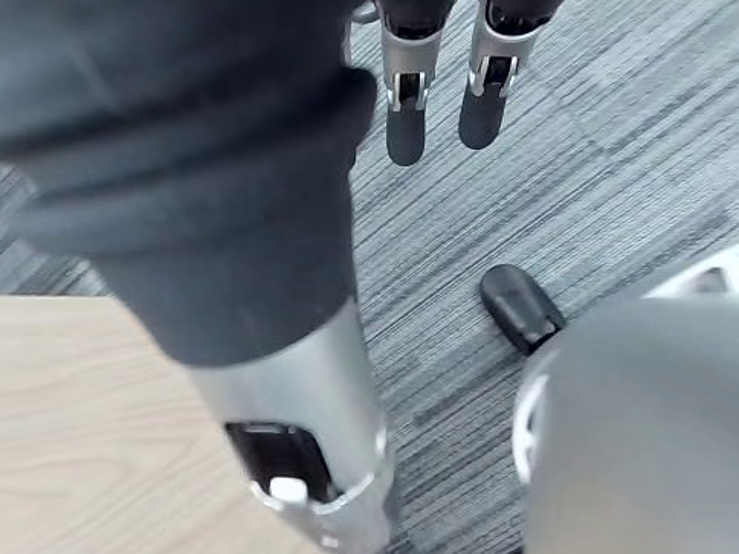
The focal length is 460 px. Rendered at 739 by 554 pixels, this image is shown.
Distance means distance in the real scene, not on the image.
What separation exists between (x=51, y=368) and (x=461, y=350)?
0.44 metres

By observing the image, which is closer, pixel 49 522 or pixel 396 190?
pixel 49 522

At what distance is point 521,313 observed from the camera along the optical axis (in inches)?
20.79

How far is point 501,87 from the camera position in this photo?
16.7 cm

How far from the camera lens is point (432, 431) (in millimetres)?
591

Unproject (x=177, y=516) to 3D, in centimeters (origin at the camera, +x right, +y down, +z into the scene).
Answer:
(-18.5, 23.1, 44.3)

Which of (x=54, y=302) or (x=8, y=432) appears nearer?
(x=8, y=432)

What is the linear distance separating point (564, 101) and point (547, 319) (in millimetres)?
266

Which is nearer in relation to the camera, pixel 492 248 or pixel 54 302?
pixel 54 302

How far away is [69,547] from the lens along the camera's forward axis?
13.42 inches

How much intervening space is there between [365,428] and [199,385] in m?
0.03

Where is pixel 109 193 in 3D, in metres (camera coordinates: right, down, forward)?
(-0.025, -0.008, 0.044)

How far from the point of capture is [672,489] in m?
0.10

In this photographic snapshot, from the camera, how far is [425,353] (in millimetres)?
596

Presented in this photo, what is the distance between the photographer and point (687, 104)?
538 mm

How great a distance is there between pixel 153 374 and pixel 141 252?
1.821 ft

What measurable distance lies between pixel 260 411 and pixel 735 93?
2.176 feet

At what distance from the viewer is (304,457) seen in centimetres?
7.2

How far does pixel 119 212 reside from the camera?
44 mm

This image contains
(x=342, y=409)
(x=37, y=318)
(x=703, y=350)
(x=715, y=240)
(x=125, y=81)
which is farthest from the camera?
(x=715, y=240)

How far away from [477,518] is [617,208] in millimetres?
405

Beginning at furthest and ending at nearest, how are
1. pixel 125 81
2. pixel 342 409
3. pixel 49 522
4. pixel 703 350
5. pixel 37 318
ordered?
1. pixel 37 318
2. pixel 49 522
3. pixel 703 350
4. pixel 342 409
5. pixel 125 81

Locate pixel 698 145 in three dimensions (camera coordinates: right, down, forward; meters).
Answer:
(0.368, -0.148, 0.534)
